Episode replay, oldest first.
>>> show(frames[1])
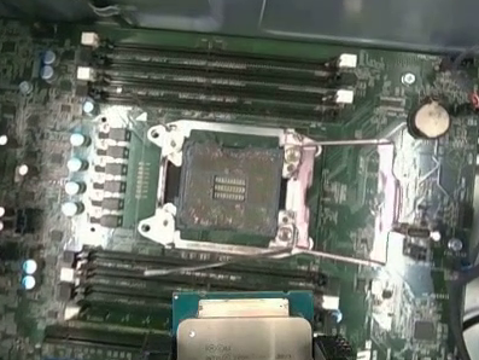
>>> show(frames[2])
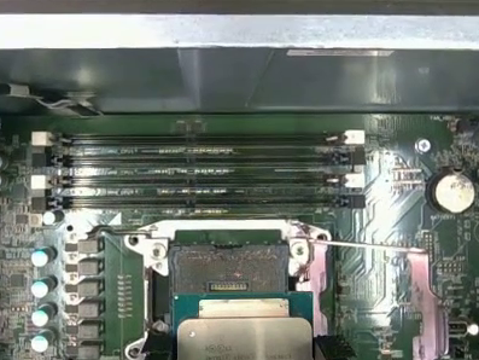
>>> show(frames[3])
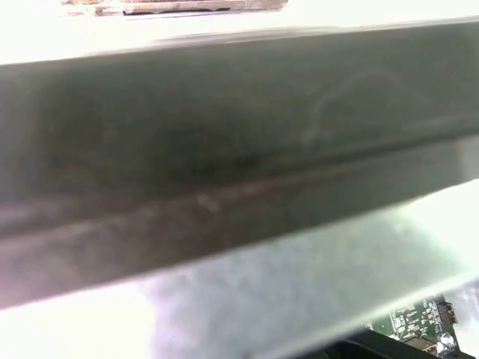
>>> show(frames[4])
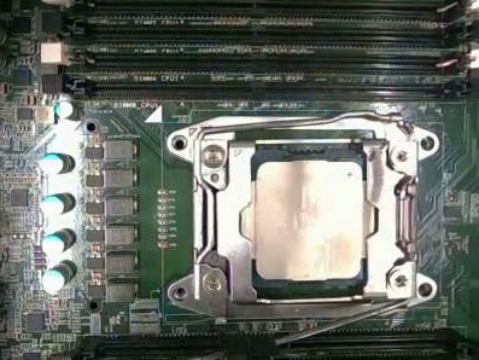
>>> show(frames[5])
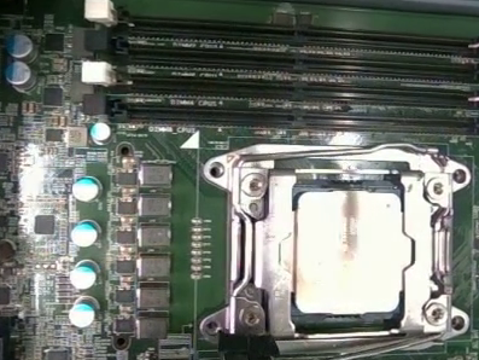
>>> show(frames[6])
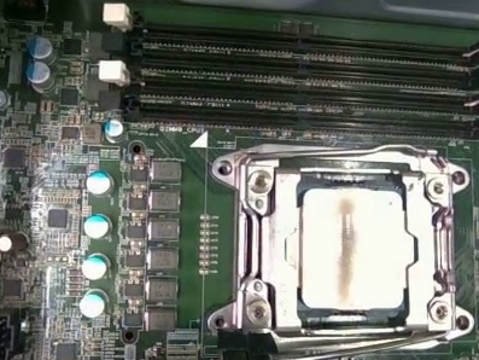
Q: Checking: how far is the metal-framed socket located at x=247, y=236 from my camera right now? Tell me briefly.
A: About 17.6 cm from the camera.
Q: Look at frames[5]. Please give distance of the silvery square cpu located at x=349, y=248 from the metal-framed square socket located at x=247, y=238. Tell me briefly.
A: roughly 3.7 cm
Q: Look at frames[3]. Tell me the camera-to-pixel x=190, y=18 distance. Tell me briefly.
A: About 20.5 cm.
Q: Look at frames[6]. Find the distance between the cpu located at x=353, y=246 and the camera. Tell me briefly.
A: I'd say 17.8 cm.
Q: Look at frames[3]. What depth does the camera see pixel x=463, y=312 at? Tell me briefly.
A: Depth: 19.8 cm.
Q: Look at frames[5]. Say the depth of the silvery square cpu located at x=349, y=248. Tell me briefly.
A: The silvery square cpu located at x=349, y=248 sits about 17.3 cm away.
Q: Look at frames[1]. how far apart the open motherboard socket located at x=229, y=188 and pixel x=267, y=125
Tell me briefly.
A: Estimated: 4.4 cm.
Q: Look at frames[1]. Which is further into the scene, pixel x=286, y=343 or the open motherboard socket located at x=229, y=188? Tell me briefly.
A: The open motherboard socket located at x=229, y=188 is further.
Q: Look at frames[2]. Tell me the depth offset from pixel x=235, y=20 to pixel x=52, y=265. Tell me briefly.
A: About 14.3 cm further away.
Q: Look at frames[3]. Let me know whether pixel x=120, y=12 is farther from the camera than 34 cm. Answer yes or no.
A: No.
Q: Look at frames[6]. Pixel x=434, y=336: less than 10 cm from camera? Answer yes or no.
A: No.
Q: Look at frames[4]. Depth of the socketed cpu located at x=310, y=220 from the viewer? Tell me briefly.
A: Looks like 17.6 cm.
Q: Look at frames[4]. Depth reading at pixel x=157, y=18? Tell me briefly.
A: Looks like 17.4 cm.
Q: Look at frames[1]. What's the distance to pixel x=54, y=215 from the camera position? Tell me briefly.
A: Close to 28.2 cm.
